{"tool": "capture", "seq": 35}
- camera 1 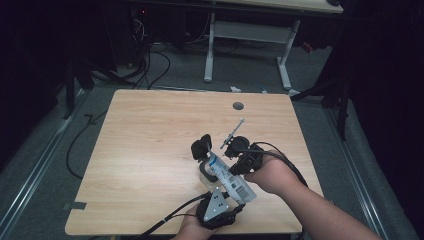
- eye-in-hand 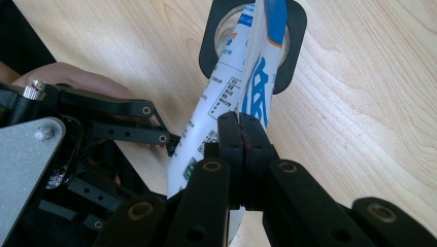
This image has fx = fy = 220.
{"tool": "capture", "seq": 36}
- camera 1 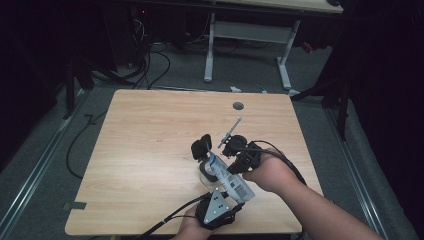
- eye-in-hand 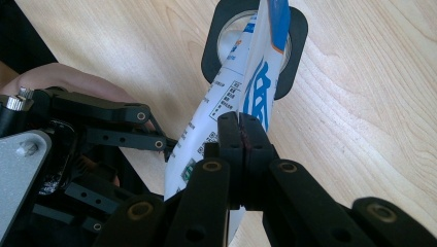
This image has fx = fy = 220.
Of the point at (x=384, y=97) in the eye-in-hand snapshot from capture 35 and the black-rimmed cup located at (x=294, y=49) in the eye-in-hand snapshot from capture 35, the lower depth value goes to the black-rimmed cup located at (x=294, y=49) in the eye-in-hand snapshot from capture 35.
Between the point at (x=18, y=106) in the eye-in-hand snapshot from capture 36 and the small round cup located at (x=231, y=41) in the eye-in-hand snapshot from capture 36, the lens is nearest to the point at (x=18, y=106) in the eye-in-hand snapshot from capture 36.
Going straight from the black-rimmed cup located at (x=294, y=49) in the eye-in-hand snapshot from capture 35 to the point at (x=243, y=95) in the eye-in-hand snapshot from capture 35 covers 3.0 inches.
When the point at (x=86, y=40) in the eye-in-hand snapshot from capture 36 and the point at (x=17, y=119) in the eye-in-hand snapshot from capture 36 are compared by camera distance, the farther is the point at (x=86, y=40) in the eye-in-hand snapshot from capture 36.
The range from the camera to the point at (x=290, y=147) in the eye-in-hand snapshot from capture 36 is 10.2 inches.
